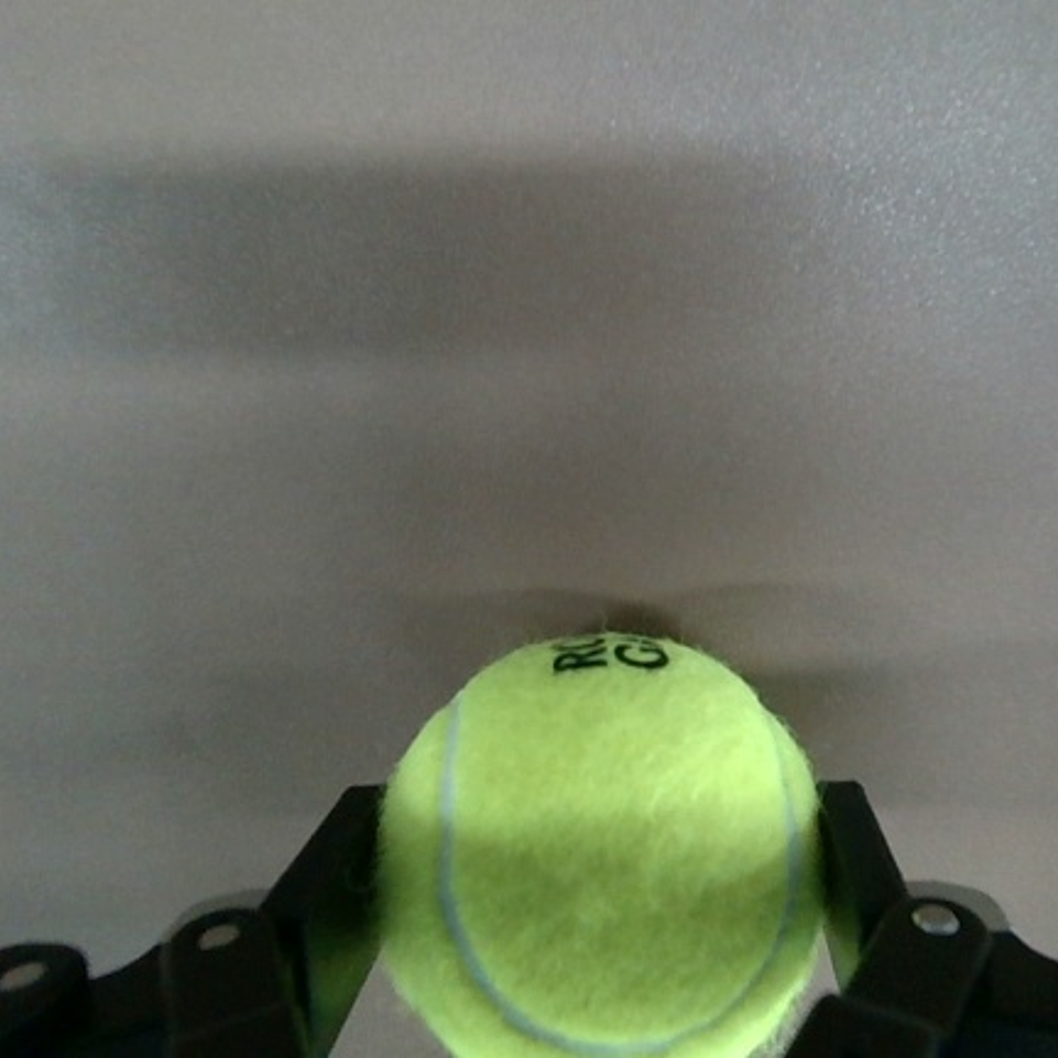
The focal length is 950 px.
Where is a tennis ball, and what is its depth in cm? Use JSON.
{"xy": [598, 838], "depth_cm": 12.3}
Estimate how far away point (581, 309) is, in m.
0.154
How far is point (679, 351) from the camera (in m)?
0.156
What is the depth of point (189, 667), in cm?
17.0
